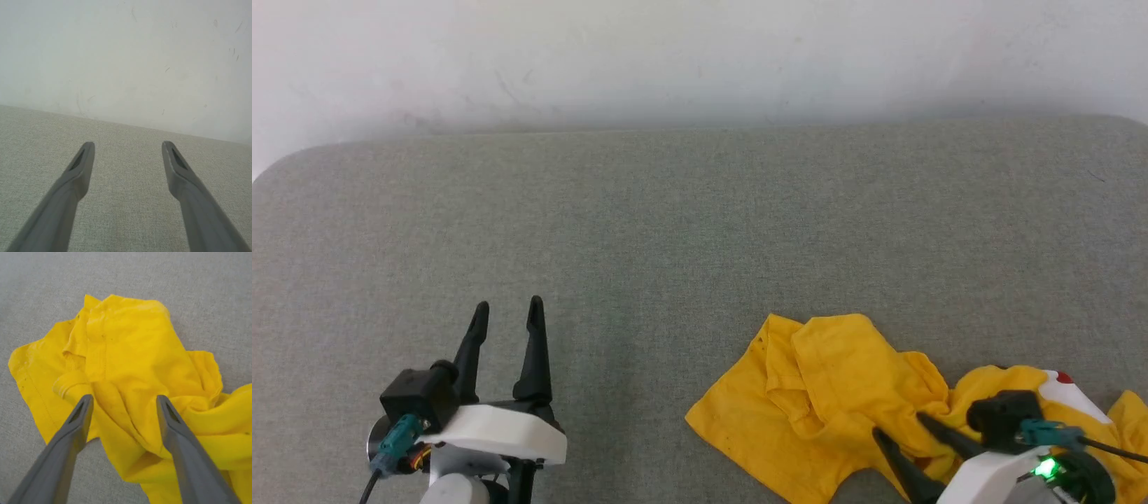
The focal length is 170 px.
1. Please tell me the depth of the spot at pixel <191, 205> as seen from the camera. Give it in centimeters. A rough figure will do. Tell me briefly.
Close to 7 centimeters.
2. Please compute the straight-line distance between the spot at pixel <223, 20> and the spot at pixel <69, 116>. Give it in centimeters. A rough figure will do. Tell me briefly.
44 centimeters or so.
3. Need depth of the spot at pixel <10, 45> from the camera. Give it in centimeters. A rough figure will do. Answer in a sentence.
It's roughly 46 centimeters from the lens.
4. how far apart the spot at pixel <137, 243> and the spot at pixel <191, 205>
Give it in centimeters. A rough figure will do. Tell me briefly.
Roughly 15 centimeters.
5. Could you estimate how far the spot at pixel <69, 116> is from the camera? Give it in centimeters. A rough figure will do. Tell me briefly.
Approximately 40 centimeters.
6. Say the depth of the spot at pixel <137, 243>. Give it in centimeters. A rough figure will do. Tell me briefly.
18 centimeters, roughly.
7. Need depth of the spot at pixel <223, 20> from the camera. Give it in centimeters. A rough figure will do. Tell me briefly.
41 centimeters.
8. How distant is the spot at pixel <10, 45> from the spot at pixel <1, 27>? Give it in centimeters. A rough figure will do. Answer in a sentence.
I'd say 4 centimeters.
